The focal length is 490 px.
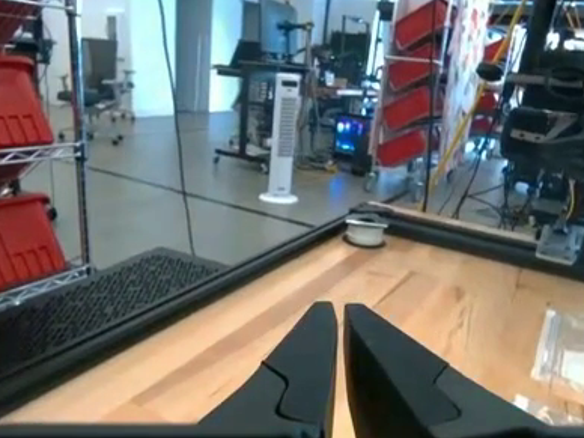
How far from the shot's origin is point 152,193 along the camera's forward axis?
339.2 centimetres

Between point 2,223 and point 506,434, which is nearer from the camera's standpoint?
point 506,434

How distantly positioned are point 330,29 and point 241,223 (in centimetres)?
218.2

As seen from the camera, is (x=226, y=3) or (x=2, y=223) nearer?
(x=2, y=223)

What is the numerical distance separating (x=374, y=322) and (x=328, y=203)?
3270 mm

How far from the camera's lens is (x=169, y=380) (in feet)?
1.194

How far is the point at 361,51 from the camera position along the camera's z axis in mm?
4016

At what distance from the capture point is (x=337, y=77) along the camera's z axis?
4.031 m

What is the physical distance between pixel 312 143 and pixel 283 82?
2.782 ft

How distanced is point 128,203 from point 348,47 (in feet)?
7.200

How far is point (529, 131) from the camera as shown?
543 millimetres

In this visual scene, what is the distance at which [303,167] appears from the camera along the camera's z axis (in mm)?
4269

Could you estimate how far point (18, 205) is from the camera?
50.04 inches

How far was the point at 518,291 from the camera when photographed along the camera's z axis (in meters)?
0.553

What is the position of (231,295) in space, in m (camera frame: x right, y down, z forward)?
(-0.062, 0.079, 0.499)

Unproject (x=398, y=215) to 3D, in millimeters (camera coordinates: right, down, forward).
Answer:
(167, -4, 765)

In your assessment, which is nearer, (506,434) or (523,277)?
(506,434)

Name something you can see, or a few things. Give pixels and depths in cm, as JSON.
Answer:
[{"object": "wooden worktop", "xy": [473, 294], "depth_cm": 53.7}]
